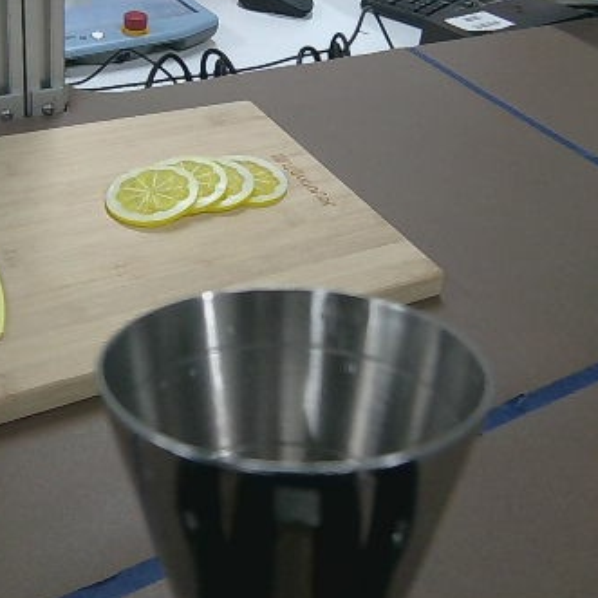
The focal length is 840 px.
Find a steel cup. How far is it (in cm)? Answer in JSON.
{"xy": [299, 427], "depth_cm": 16.4}
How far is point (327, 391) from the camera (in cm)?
16.4
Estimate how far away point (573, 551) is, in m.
0.359
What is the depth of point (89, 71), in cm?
96.3
